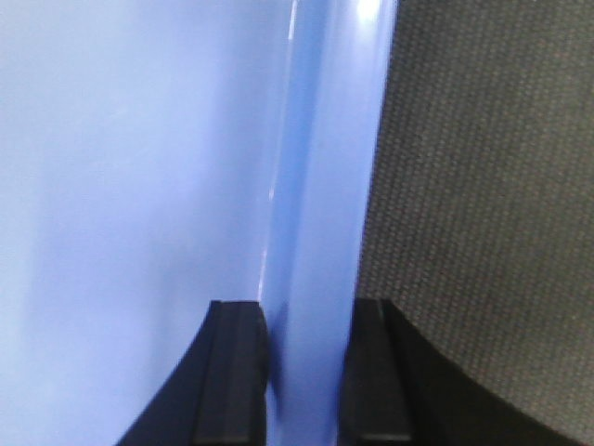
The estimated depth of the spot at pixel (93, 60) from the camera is 12 centimeters.
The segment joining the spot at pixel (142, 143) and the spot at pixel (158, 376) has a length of 7 centimeters.
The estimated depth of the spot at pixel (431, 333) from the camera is 13 centimeters.
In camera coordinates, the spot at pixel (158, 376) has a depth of 14 centimeters.
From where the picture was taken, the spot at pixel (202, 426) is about 7 centimeters away.
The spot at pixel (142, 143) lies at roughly 13 centimeters from the camera.
